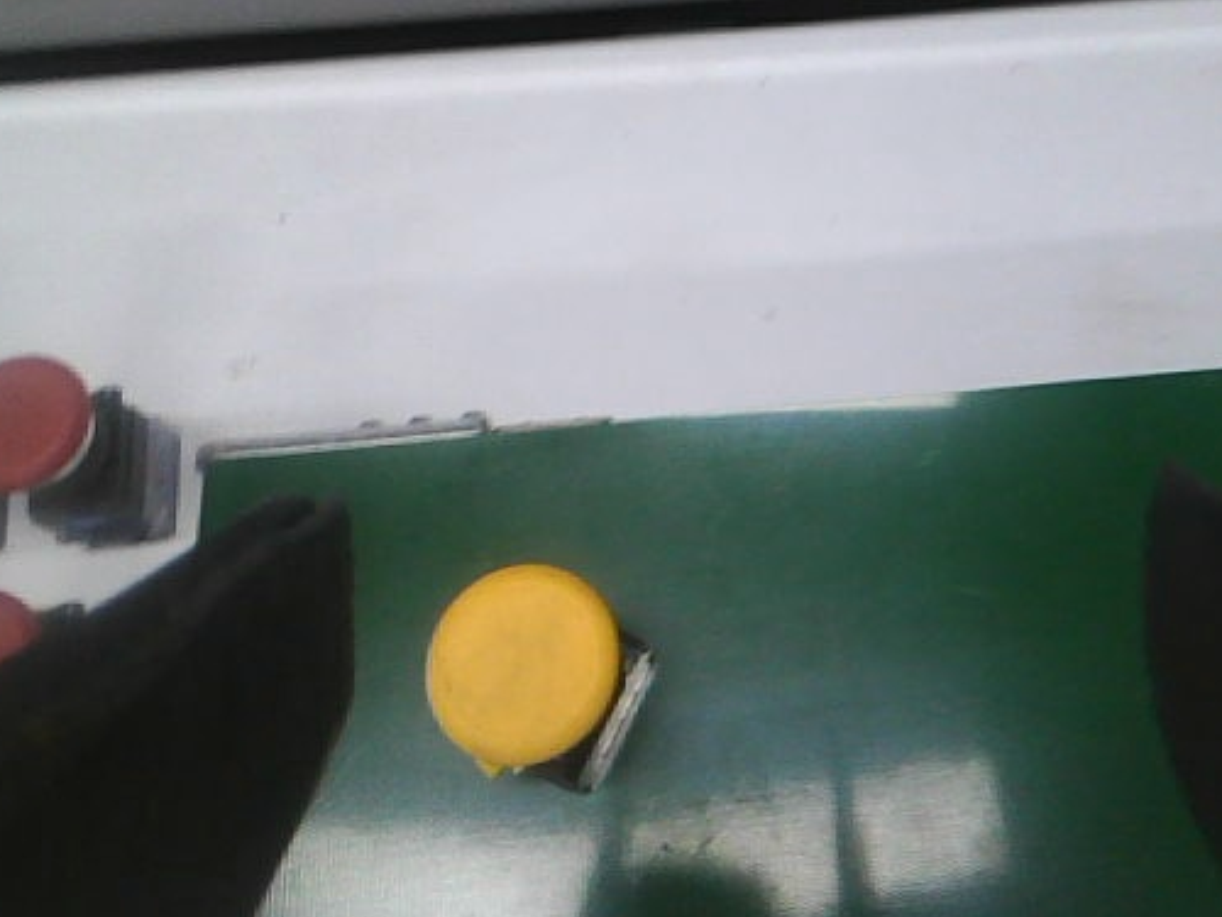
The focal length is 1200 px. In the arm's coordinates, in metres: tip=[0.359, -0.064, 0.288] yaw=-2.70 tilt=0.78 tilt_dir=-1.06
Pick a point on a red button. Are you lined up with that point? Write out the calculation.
Red button: pixel (25, 404)
Going straight down, the gripper lands at: (765, 770)
Error right in the picture ~ -0.200 m
Error up in the picture ~ 0.087 m
Picture right, in the arm's axes = (cos(yaw), sin(yaw)) = (cos(-2.70), sin(-2.70)) = (-0.904, -0.427)
Picture up, in the arm's axes = (-sin(yaw), cos(yaw)) = (0.427, -0.904)
Move = error right * picture right + error up * picture up = -0.200 * (-0.904, -0.427) + 0.087 * (0.427, -0.904) = (0.218, 0.007) m
Target = tip + move = (0.359, -0.064) + (0.218, 0.007) = (0.577, -0.057) m
Length of the move = sqrt(0.218**2 + 0.007**2) = 0.218 m
Lined up (within 0.02 m)? 0.218 >= 0.02, so no
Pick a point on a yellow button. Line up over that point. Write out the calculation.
Yellow button: pixel (526, 644)
Going straight down, the gripper lands at: (765, 770)
Error right in the picture ~ -0.047 m
Error up in the picture ~ 0.018 m
Picture right, in the arm's axes = (cos(yaw), sin(yaw)) = (cos(-2.70), sin(-2.70)) = (-0.904, -0.427)
Picture up, in the arm's axes = (-sin(yaw), cos(yaw)) = (0.427, -0.904)
Move = error right * picture right + error up * picture up = -0.047 * (-0.904, -0.427) + 0.018 * (0.427, -0.904) = (0.050, 0.004) m
Target = tip + move = (0.359, -0.064) + (0.050, 0.004) = (0.409, -0.060) m
Length of the move = sqrt(0.050**2 + 0.004**2) = 0.050 m
Lined up before the move (within 0.02 m)? 0.050 >= 0.02, so no
